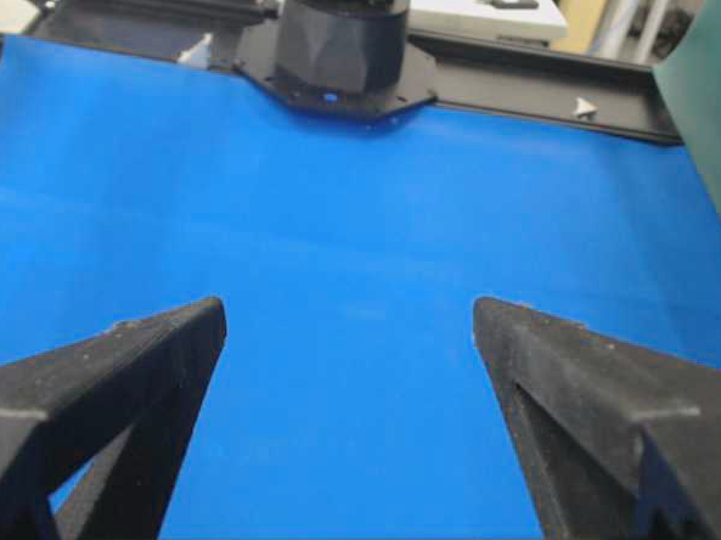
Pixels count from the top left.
Range to the point at (535, 259) (centimetres)? Format: JSON
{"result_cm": 62.3}
Can you tell me which is farther away, the point at (466, 1) or the point at (561, 155)? Format: JSON
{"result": "point at (466, 1)"}
Under 50cm from the camera, the point at (356, 10)? Format: JSON
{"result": false}
